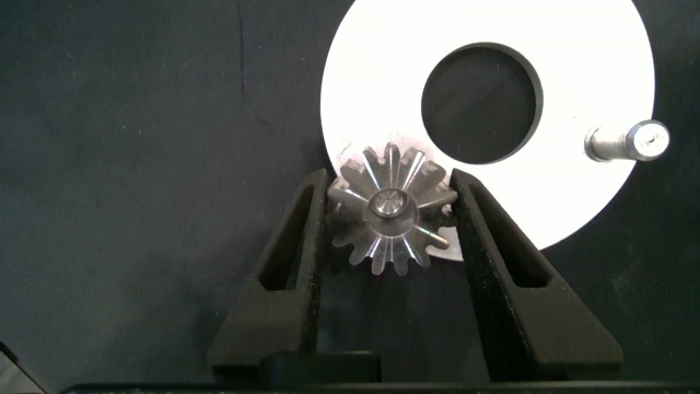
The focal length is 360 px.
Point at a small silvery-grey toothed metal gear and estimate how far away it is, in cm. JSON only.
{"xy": [389, 193], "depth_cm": 11.0}
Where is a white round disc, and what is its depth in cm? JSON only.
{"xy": [576, 42], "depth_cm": 14.1}
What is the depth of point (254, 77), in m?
0.164
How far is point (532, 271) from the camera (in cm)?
8.3
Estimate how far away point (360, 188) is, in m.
0.110
